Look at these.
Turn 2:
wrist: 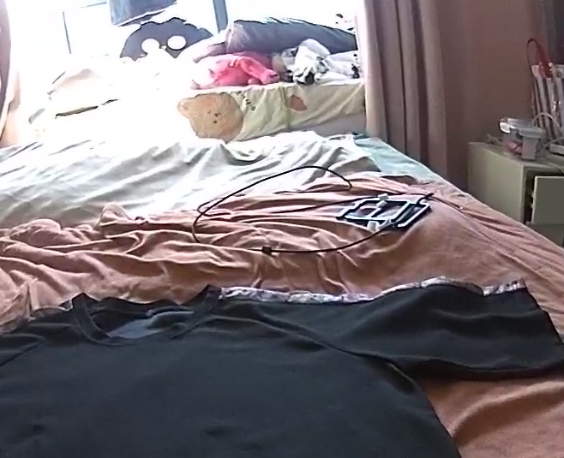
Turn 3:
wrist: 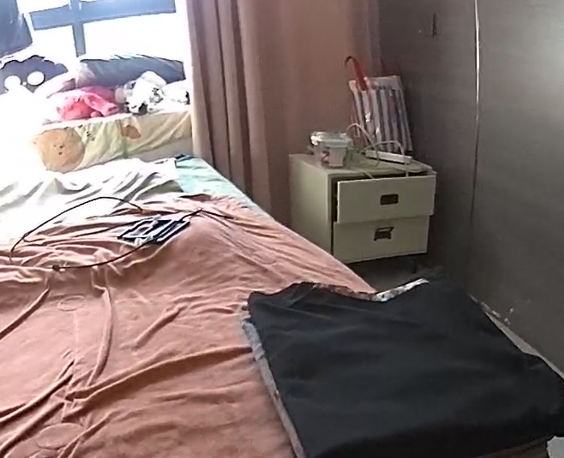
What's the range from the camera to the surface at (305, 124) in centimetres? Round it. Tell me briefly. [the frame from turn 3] 225 cm, roughly.
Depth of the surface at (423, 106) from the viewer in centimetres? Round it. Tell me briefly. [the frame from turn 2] I'd estimate 173 cm.
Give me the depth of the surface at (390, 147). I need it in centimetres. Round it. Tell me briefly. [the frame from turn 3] Its depth is about 215 cm.
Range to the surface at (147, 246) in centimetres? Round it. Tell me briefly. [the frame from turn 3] It's about 90 cm away.
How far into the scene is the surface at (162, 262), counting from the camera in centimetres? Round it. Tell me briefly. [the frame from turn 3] About 87 cm from the camera.
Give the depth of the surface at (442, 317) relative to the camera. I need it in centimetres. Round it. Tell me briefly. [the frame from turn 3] Around 57 cm.
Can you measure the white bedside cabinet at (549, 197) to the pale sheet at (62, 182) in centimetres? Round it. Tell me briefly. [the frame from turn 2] Best guess: 131 cm.
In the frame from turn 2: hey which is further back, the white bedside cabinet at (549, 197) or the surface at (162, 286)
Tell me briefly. I think the white bedside cabinet at (549, 197).
